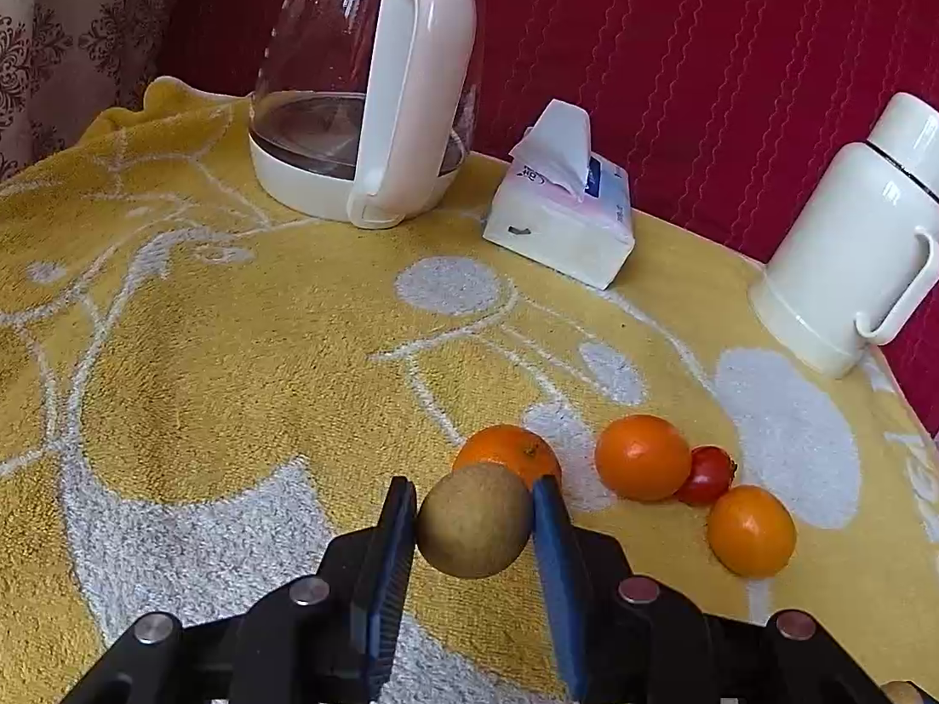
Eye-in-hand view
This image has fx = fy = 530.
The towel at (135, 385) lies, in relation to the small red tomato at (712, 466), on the left side of it in the image.
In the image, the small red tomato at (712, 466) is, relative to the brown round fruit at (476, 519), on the right.
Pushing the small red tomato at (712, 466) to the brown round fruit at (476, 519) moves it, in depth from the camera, closer
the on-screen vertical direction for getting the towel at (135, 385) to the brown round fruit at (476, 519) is down
